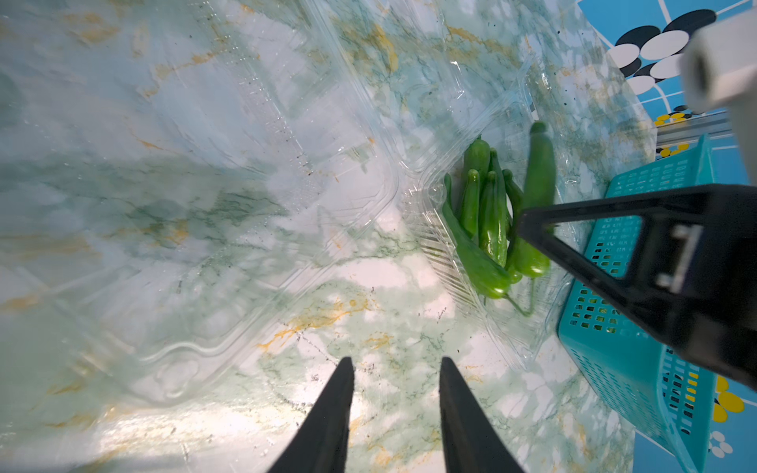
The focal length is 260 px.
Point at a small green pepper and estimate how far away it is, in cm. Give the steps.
Pixel: (490, 278)
Endpoints: (443, 204), (504, 296)
Span in pixels = √((504 − 443)² + (296 − 204)²) = 110 px
Actual span ≈ 8.8 cm
Depth = focal length × actual span ÷ span in pixels = 260 × 8.8 ÷ 110 = 20.8 cm
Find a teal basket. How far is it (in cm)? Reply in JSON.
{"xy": [655, 388], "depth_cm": 22.8}
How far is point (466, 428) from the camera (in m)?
0.065
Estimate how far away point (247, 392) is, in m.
0.154
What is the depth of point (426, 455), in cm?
22.5
